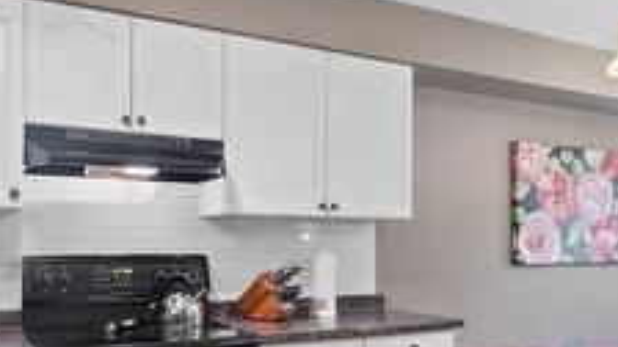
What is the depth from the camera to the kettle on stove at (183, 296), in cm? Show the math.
Edge pixels: (148, 303), (209, 303)
Actual span across the line of sight ~ 25.0 cm
Span in the image = 209 - 148 = 61 px
Focal length ~ 690 px
Distance from the camera = focal length * actual span / span in the image = 690 * 25.0 / 61 = 282.8 cm
